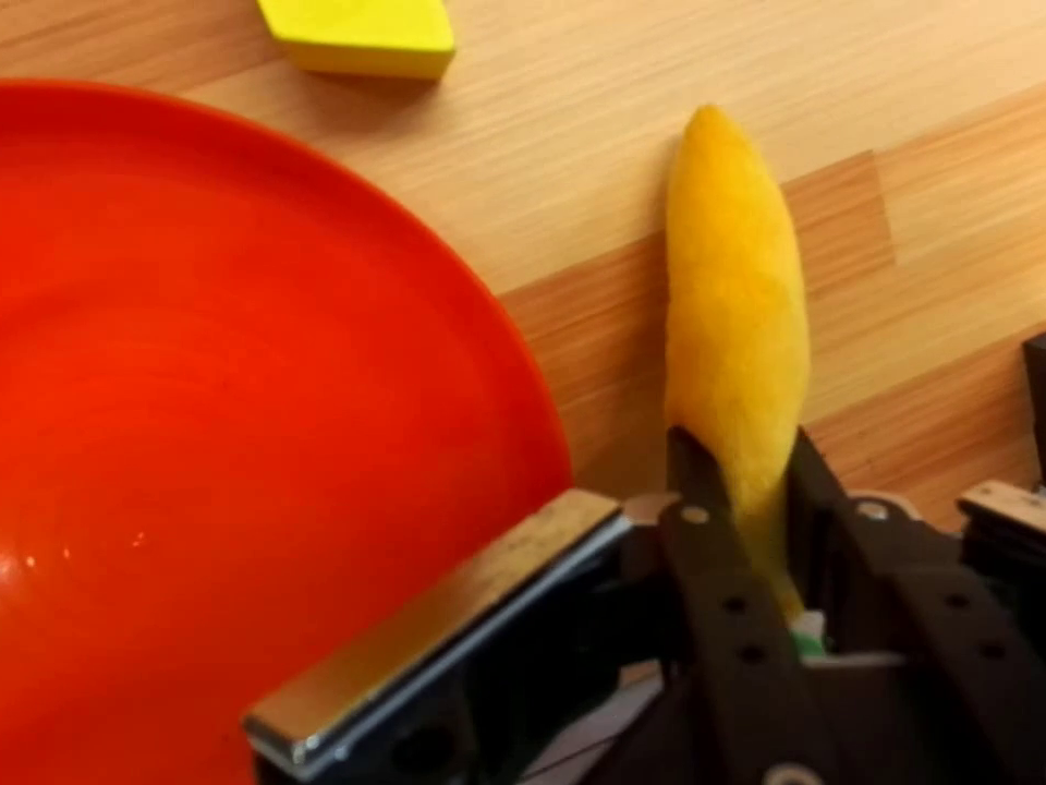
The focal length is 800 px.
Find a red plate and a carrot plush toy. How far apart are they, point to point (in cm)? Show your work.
Red plate: at (186, 383), depth ≈ 16.6 cm
Carrot plush toy: at (737, 285), depth ≈ 15.3 cm
Gap across the image ≈ 11.4 cm
Depth gap = 16.6 − 15.3 = 1.3 cm
Total distance = √(gap across the image² + depth gap²) = √(11.4² + 1.3²) = 11.5 cm
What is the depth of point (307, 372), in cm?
17.1
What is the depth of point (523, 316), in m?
0.180
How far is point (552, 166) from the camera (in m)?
0.173
